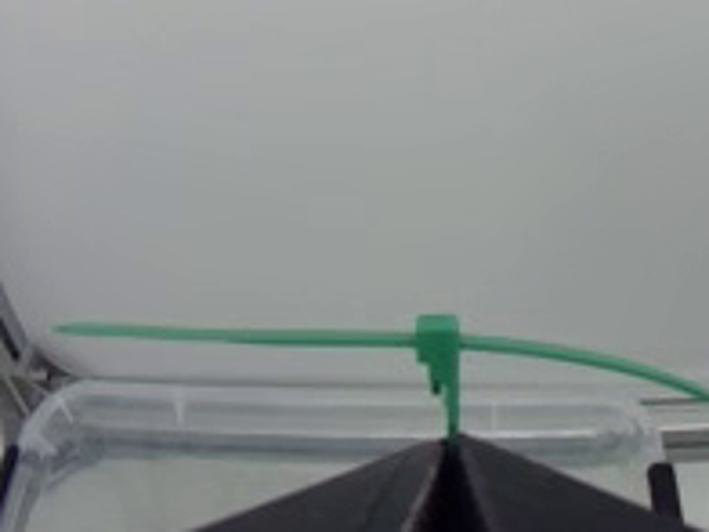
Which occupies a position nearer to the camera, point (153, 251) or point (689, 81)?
point (689, 81)

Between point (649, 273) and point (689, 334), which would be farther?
point (689, 334)

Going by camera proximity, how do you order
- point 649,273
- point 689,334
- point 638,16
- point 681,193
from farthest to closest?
point 689,334 → point 649,273 → point 681,193 → point 638,16

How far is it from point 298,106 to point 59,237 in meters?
0.181

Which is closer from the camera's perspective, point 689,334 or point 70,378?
point 689,334

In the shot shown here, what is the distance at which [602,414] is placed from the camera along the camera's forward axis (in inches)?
13.26

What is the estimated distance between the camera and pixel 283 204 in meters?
0.447

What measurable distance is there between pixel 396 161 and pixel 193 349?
0.672ft

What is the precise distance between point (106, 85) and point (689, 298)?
0.356 m

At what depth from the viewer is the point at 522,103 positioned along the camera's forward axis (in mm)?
387

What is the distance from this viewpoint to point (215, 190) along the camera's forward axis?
1.454ft

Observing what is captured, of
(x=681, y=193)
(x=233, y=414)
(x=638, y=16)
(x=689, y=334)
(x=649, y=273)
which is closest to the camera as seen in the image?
(x=638, y=16)

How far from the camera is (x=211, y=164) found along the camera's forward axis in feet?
1.418

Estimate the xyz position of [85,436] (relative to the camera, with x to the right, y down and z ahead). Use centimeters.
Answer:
(-13.0, 8.1, 37.4)

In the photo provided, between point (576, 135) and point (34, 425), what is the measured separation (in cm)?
29.9

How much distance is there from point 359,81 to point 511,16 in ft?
0.262

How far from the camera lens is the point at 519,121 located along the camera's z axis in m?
0.396

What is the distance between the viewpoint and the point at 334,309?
1.640 feet

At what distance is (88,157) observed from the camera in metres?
0.436

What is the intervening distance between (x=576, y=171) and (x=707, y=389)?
19.7cm

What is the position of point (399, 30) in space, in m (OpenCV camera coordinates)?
(0.020, -0.108, 0.367)

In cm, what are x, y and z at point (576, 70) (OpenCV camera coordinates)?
(10.5, -9.3, 37.1)

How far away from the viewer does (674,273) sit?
17.97 inches
